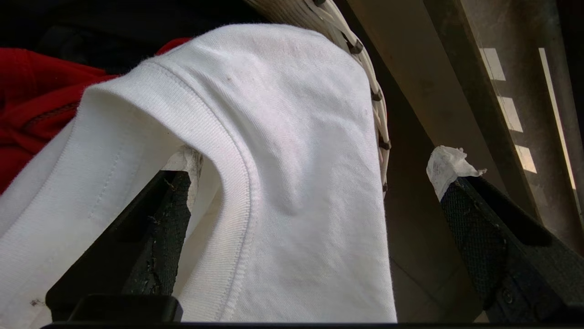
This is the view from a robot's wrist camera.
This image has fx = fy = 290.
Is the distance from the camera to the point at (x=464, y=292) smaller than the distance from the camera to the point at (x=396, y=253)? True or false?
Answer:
False.
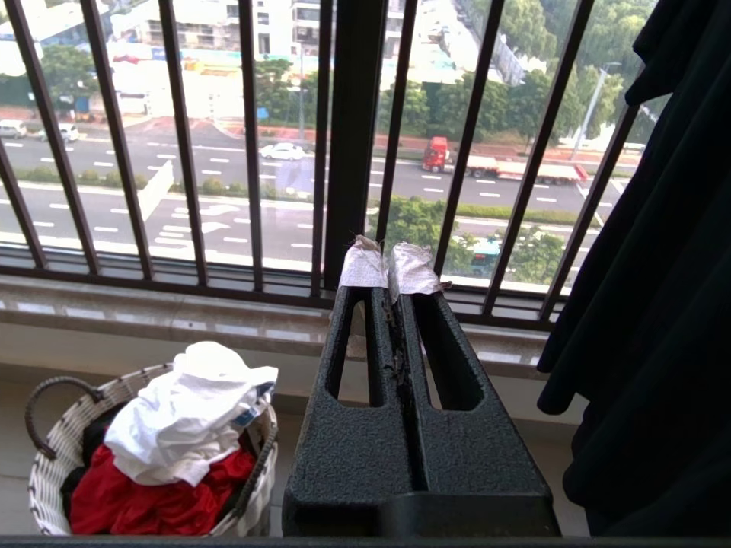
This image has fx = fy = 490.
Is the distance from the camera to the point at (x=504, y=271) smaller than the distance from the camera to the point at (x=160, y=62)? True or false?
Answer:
False.
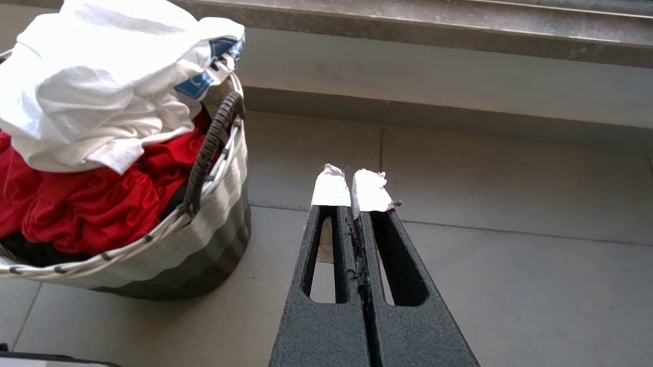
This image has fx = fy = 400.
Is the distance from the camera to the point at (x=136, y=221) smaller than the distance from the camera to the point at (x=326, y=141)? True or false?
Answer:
True.
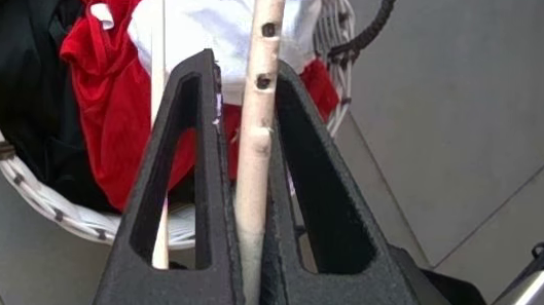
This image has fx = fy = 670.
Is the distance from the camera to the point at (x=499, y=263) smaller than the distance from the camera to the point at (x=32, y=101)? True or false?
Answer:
False.
